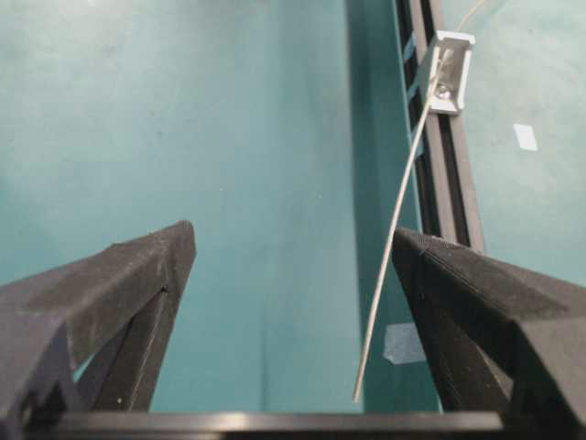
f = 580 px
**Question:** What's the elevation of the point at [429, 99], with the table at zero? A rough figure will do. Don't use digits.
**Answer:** Two inches.

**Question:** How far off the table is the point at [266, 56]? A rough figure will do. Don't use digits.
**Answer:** Zero inches.

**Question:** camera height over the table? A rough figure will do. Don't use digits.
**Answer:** Nine inches.

